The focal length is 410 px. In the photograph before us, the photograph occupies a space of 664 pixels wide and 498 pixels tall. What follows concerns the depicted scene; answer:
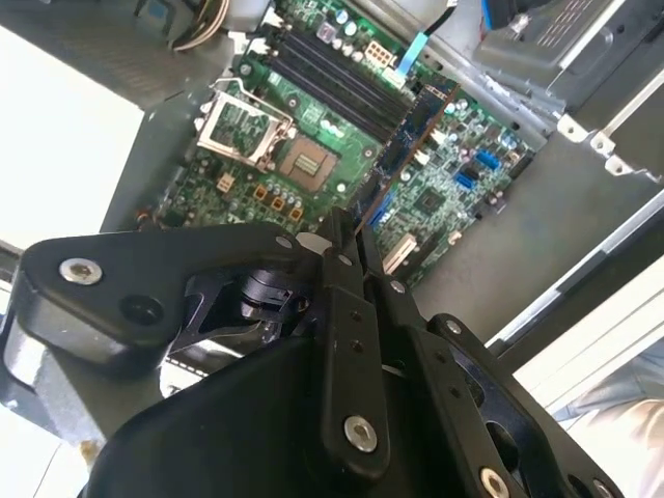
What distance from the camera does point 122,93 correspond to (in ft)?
0.654

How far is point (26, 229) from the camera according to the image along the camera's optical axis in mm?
232

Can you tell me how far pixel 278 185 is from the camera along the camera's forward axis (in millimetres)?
366

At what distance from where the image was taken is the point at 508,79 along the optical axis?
24.8 centimetres

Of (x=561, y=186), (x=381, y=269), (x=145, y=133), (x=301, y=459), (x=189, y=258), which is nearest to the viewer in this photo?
(x=301, y=459)

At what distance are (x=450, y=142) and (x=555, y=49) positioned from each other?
0.450 ft

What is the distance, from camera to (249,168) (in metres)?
0.359

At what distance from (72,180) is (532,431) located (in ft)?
0.771

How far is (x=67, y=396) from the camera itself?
6.3 cm

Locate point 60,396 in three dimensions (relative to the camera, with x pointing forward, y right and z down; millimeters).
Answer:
(64, -43, 23)

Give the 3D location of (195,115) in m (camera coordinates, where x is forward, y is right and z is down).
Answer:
(0.313, -0.104, -0.102)

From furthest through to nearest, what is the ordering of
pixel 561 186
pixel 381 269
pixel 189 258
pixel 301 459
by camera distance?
1. pixel 561 186
2. pixel 381 269
3. pixel 189 258
4. pixel 301 459

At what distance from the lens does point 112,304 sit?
68mm

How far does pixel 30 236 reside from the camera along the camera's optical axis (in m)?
0.234

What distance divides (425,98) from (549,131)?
257 mm

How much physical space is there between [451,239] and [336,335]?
324 mm

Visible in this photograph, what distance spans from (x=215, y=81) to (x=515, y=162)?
252 mm

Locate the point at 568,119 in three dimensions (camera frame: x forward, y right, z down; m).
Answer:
(0.193, 0.113, -0.061)

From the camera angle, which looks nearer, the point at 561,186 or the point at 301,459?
the point at 301,459

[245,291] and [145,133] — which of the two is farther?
[145,133]

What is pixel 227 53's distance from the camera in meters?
0.322
